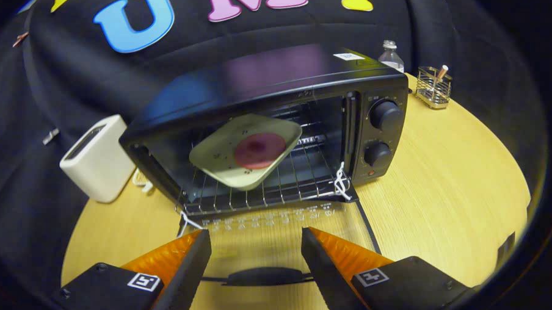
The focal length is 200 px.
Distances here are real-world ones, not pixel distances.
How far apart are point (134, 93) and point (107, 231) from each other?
1.878ft

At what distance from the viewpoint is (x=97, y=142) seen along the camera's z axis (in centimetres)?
31.2

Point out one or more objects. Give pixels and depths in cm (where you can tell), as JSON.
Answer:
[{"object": "black toaster oven", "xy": [283, 90], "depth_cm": 16.2}, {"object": "round wooden table", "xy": [454, 193]}, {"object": "pale square plate", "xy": [228, 160], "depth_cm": 24.9}, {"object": "wire rack", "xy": [283, 184]}, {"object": "clear bottle", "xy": [391, 56]}, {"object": "white two-slot toaster", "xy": [97, 160], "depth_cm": 31.1}]

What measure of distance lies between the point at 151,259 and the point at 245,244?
0.575 feet

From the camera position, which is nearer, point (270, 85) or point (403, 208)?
point (270, 85)

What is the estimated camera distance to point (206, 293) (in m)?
0.186

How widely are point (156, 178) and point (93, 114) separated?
28.95 inches

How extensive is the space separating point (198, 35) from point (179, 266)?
0.713m

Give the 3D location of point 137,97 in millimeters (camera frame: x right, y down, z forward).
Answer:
(-514, -250, 594)

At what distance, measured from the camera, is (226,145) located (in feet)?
0.891

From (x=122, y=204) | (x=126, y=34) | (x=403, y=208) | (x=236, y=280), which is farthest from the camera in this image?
(x=126, y=34)

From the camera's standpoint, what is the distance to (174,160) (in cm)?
24.6

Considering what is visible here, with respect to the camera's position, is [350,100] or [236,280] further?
[236,280]

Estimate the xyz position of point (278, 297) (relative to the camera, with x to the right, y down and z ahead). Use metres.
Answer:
(0.010, 0.190, 0.175)

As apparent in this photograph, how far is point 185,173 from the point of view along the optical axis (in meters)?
0.269

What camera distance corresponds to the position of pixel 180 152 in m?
0.266

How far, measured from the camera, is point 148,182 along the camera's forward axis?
0.359 metres

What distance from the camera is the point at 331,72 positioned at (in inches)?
6.95
